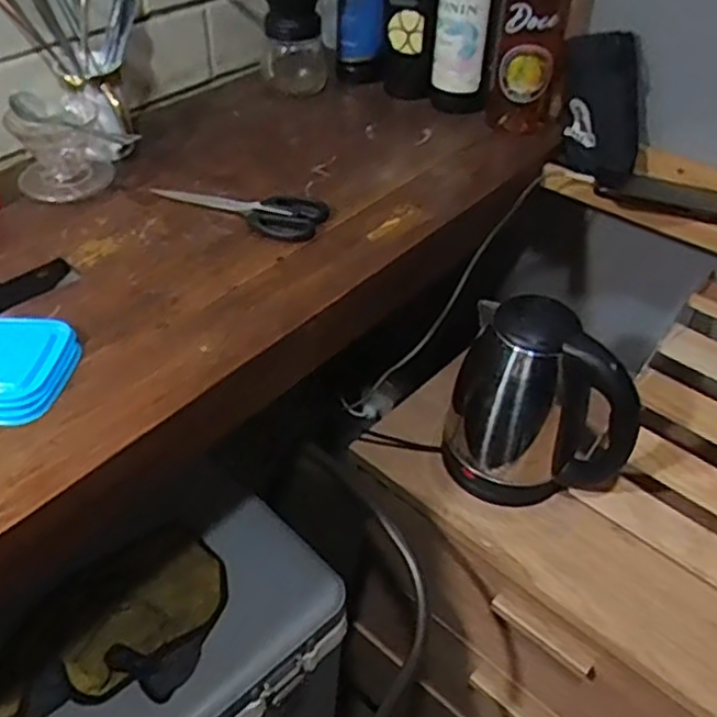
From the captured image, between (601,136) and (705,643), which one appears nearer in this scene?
(705,643)

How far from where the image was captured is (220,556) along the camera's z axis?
2.462 feet

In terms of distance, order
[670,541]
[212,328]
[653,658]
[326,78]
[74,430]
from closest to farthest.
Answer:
[74,430] → [212,328] → [653,658] → [670,541] → [326,78]

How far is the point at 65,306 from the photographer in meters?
0.609

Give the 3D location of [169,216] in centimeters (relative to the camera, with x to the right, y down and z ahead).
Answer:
(-19.4, -14.6, 73.1)

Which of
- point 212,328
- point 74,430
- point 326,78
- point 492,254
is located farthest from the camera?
point 492,254

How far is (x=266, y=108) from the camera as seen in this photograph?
93.8cm

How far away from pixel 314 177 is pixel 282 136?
0.130 meters

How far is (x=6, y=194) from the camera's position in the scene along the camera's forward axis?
0.725 m

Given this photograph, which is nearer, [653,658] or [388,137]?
[653,658]

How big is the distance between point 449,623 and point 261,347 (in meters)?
0.553

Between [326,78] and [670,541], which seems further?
[326,78]

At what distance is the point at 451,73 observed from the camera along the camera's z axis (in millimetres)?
895

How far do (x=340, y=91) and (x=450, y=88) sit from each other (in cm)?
17.8

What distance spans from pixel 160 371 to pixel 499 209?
441mm

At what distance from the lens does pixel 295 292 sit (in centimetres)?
63.9

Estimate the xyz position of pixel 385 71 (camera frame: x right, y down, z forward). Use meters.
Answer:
(0.036, -0.380, 0.949)

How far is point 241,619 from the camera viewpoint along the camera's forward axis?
28.10 inches

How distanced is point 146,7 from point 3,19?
17.9 cm

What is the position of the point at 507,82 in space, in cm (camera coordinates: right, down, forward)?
(17.4, -32.3, 84.4)

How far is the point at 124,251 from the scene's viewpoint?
67.4cm

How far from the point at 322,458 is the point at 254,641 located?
0.227 meters

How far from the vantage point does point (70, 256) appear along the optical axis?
2.212ft
